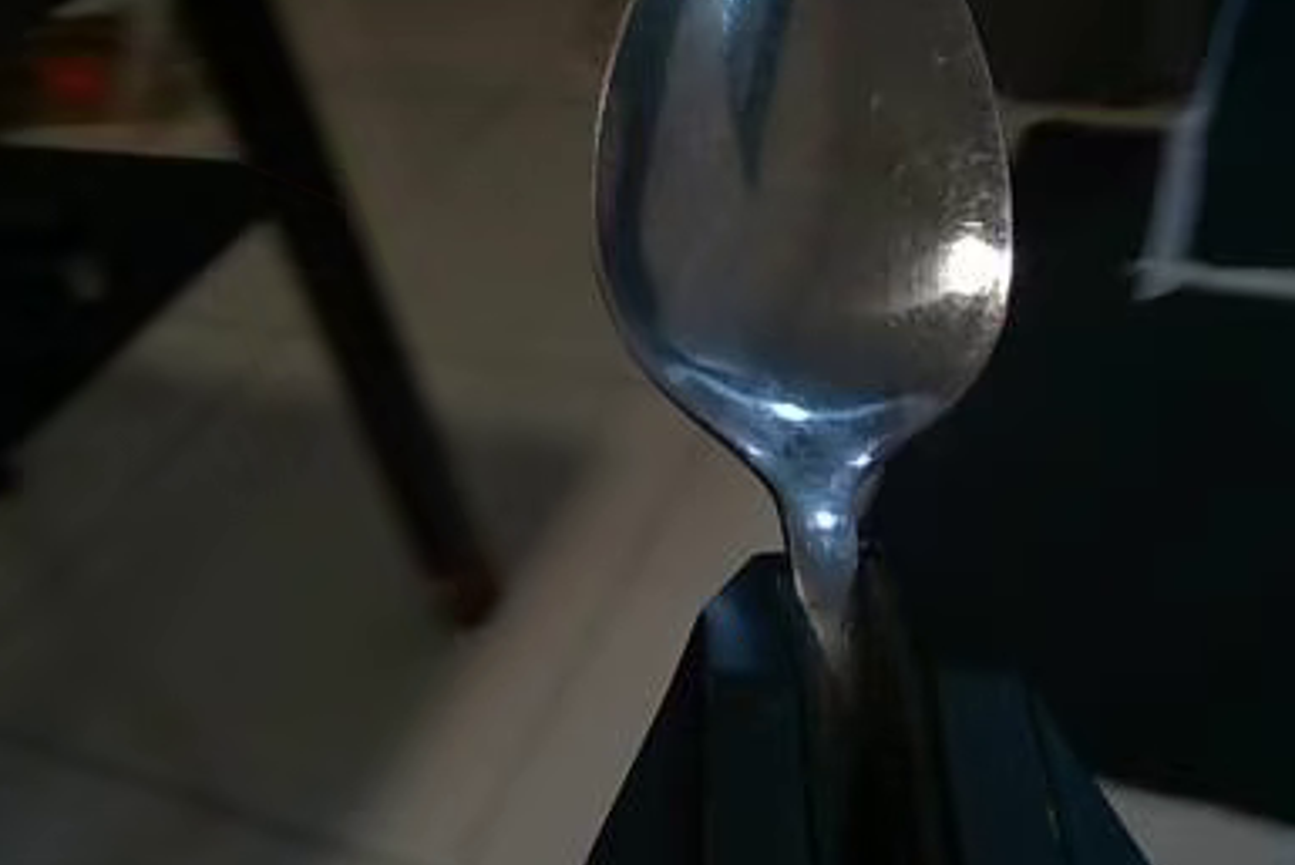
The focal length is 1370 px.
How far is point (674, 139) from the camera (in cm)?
12.3
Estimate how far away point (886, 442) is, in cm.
12.2
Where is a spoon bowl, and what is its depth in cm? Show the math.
Pixel: (798, 210)
Edge pixels: (597, 235), (1010, 235)
Size in the image = 1010 - 597 = 413 px
Physical size ~ 3.9 cm
Depth = focal length * physical size / size in the image = 1370 * 3.9 / 413 = 12.9 cm
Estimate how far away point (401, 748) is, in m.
1.017
